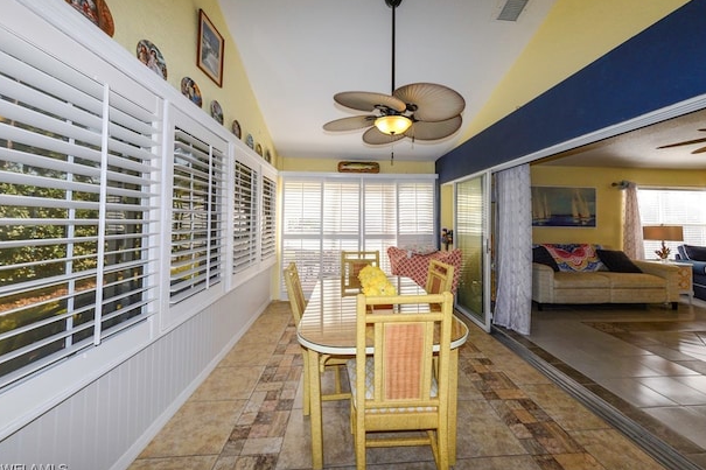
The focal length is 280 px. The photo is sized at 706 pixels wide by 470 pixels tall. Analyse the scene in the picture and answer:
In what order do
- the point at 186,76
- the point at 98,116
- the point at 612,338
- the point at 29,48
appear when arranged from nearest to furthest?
the point at 29,48, the point at 98,116, the point at 186,76, the point at 612,338

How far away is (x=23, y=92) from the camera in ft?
3.30

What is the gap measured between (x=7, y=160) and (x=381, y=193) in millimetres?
4416

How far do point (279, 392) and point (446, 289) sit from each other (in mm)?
1528

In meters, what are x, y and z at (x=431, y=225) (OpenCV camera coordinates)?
(1.44, -0.17, 5.11)

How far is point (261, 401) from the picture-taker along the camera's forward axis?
2119mm

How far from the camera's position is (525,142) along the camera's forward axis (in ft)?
9.34

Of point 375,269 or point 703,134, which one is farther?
point 703,134

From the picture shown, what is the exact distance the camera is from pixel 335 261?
4.96 meters

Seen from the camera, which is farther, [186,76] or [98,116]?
[186,76]

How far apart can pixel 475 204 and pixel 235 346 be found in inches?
136

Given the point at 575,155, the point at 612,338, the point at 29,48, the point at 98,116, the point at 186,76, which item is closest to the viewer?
the point at 29,48

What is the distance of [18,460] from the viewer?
1077mm

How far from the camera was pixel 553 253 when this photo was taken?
15.6 feet

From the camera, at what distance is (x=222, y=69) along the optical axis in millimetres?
2663

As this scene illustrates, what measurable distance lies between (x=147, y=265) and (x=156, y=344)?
0.52 meters

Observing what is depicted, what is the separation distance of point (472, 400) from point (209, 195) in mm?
2570

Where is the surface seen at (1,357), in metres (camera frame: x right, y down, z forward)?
(-1.15, 0.40, 0.96)

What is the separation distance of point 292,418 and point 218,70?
294cm

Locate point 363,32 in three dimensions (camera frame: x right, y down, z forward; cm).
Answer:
(11, -197, 274)

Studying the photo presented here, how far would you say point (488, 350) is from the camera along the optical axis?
2943 millimetres

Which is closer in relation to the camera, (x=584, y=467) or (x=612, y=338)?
(x=584, y=467)

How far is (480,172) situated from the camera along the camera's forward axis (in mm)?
3646
